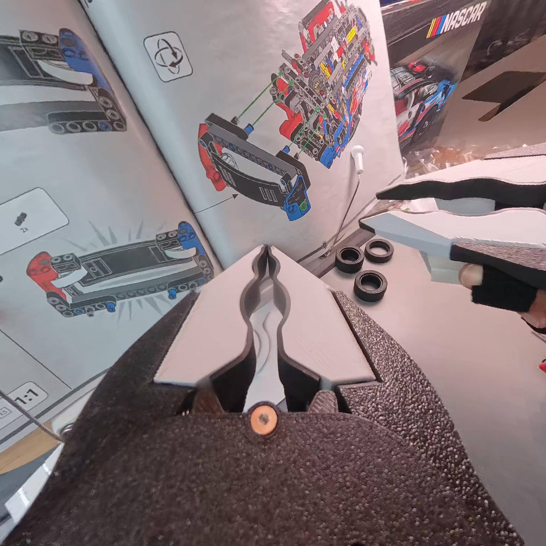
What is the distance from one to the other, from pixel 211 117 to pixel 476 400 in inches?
13.57

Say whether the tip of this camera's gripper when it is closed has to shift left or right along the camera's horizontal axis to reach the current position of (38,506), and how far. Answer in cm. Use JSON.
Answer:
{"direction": "left", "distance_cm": 4.3}

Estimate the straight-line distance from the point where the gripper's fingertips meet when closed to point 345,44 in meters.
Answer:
0.16

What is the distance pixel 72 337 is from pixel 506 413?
0.37m

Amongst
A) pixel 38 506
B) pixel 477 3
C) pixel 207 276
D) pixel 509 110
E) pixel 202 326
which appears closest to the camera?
pixel 38 506

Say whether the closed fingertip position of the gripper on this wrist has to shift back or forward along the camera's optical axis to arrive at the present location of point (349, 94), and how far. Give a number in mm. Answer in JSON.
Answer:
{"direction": "forward", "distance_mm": 22}

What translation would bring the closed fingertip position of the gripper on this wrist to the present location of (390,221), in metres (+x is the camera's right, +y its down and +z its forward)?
(0.080, -0.021, 0.004)

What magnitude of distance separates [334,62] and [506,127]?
0.59 metres

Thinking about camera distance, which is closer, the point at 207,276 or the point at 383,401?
the point at 383,401

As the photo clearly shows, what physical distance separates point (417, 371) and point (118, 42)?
0.554 feet

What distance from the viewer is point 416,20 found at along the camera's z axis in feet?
0.94

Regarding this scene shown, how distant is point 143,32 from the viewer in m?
0.10

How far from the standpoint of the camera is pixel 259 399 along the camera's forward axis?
10.60 inches

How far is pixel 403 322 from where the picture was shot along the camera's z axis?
11.90 inches

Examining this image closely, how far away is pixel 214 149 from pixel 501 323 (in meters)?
0.37

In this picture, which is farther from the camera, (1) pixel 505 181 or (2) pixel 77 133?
(1) pixel 505 181

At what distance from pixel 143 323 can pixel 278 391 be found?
7.82 inches

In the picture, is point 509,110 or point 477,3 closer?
point 477,3

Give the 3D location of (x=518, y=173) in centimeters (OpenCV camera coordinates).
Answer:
(14.3, -5.8, 13.3)

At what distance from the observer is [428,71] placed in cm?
33.8

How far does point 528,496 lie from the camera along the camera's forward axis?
0.633 feet

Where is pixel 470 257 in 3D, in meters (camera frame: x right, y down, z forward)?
(0.105, -0.008, 0.122)

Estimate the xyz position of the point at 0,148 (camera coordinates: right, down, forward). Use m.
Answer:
(-0.104, -0.048, 0.088)

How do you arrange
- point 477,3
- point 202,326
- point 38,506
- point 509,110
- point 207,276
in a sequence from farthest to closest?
point 509,110 > point 477,3 > point 207,276 > point 202,326 > point 38,506

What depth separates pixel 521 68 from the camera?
68.6cm

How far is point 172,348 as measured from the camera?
7.2cm

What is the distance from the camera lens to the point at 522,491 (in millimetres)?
195
